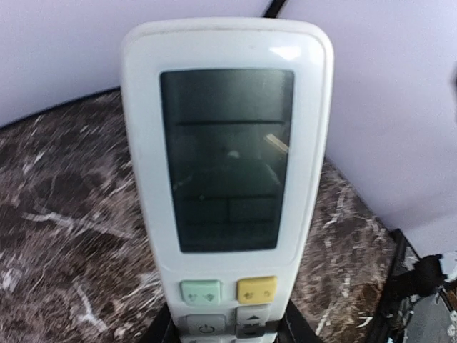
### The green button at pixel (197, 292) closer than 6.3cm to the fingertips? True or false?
True

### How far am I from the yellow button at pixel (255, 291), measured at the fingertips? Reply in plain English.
Measured from the fingertips, the yellow button at pixel (255, 291) is 3.8cm away.

